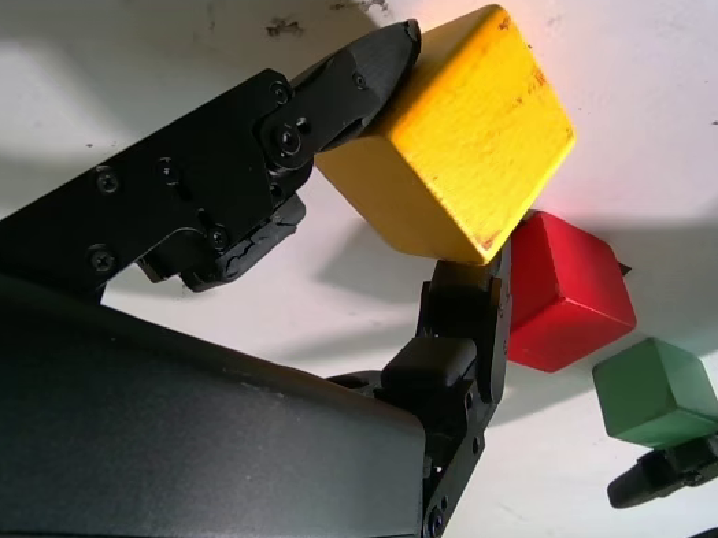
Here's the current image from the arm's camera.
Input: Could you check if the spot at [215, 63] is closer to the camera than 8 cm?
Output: no
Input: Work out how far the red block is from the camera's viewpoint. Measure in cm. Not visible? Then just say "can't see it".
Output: 19.7
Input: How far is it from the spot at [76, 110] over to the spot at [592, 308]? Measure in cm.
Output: 20.3
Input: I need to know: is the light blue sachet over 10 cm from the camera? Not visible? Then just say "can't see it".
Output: can't see it
